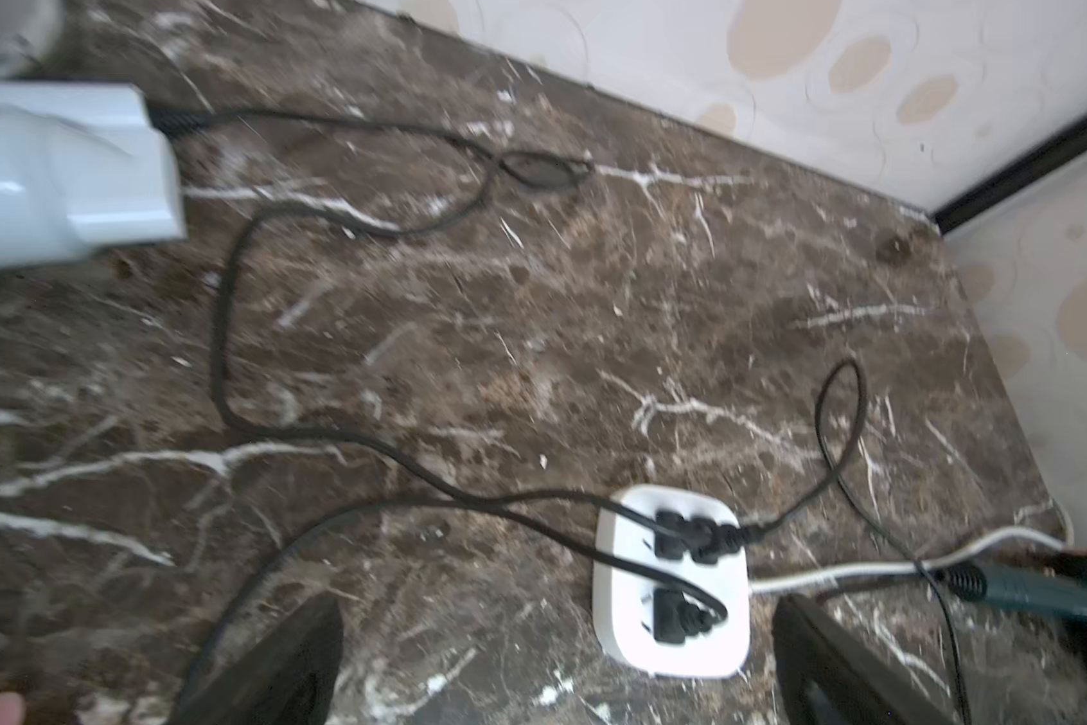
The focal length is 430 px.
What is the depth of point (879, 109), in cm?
51.9
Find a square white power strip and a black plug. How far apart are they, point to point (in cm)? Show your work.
Square white power strip: at (712, 653), depth ≈ 25.4 cm
Black plug: at (682, 621), depth ≈ 24.4 cm
Offset across the image ≈ 3.1 cm
Depth offset = 25.4 - 24.4 = 1.0 cm
Total distance = sqrt(offset across the image^2 + depth offset^2) = sqrt(3.1^2 + 1.0^2) = 3.3 cm
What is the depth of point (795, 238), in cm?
48.2
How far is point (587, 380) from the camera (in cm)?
32.3
